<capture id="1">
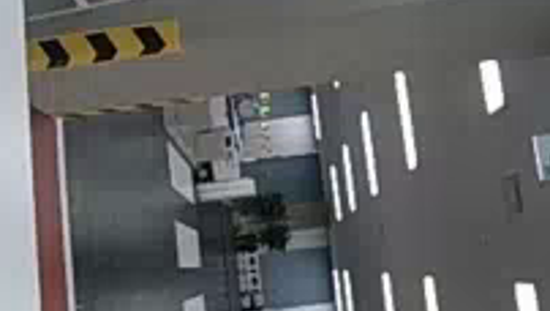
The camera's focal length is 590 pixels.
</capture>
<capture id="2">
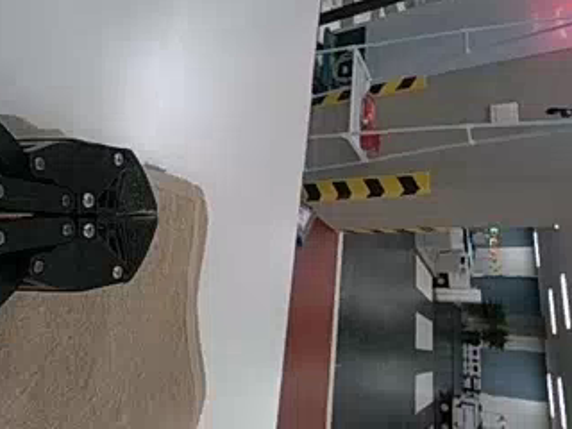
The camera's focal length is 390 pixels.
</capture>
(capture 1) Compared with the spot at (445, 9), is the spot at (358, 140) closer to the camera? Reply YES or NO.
NO.
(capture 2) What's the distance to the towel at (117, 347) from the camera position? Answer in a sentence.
That's 0.8ft.
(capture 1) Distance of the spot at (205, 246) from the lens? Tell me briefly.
Roughly 29.2ft from the viewpoint.
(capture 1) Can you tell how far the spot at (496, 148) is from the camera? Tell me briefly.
Looks like 14.2ft.
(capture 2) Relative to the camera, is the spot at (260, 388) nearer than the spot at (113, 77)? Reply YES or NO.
NO.
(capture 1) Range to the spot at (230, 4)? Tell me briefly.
Roughly 7.4ft.
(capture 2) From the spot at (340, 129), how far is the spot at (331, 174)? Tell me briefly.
Somewhere around 1.0ft.
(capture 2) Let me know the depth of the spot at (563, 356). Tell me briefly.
Around 29.0ft.
